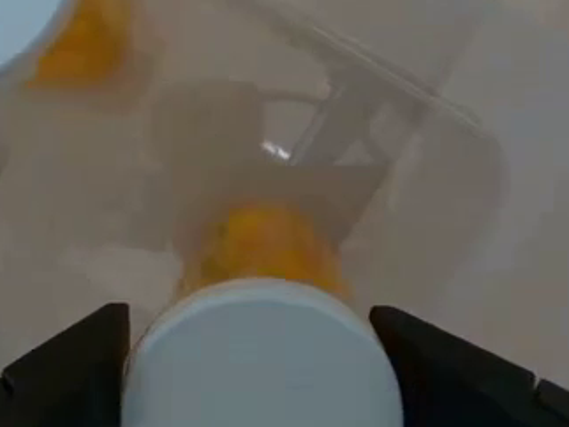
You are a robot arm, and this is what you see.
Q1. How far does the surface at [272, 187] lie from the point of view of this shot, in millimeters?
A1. ~159 millimeters.

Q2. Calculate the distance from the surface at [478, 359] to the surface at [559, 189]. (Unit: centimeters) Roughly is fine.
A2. ~10 centimeters.

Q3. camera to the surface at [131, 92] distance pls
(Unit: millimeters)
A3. ~150 millimeters.

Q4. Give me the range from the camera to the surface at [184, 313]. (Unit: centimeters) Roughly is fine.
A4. ~8 centimeters.

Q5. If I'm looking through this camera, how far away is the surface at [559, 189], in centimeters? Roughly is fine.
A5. ~17 centimeters.

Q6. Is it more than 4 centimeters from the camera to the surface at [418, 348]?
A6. Yes.

